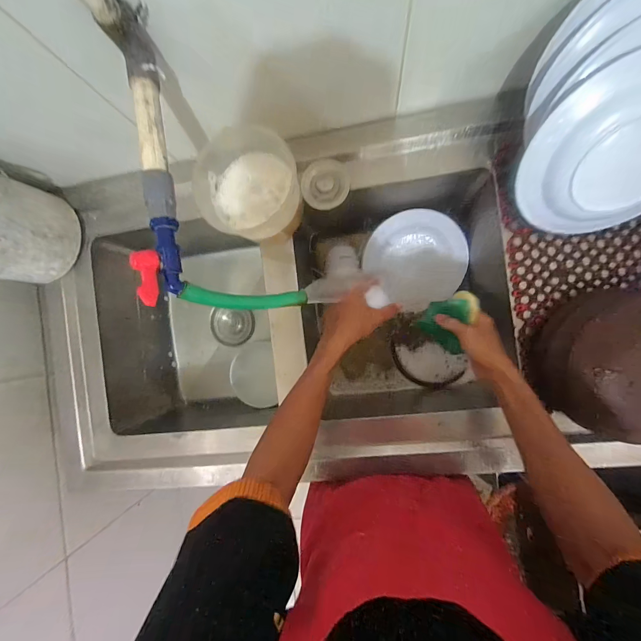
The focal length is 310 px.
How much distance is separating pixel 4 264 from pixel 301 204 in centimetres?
49.8

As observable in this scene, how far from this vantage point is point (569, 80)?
35.8 centimetres

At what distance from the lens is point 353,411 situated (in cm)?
71.2

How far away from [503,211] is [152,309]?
770mm

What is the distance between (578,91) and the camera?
0.36m

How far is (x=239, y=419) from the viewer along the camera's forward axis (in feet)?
2.16

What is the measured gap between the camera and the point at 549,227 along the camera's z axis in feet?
1.48

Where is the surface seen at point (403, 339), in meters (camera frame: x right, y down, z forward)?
(0.196, 0.045, 0.727)

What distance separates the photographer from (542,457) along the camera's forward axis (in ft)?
1.23

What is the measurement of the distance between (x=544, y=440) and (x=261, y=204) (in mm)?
512

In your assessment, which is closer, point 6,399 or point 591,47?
point 591,47

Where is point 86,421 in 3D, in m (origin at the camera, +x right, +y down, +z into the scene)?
(-0.464, 0.200, 0.607)

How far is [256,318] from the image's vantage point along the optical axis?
0.81 meters

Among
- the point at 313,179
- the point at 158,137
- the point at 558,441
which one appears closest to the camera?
the point at 158,137

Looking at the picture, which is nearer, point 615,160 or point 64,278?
point 615,160

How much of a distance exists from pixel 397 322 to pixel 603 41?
0.52 m

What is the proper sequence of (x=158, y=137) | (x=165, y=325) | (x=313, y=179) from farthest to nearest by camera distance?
1. (x=165, y=325)
2. (x=313, y=179)
3. (x=158, y=137)

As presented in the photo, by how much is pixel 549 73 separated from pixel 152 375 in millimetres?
893

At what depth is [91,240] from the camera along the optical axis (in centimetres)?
61.3

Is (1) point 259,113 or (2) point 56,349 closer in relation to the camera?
(1) point 259,113

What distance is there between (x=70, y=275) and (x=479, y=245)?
841mm

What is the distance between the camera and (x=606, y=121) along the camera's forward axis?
35.7 cm

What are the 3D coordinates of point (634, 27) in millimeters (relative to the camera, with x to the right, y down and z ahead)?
(333, -311, 325)
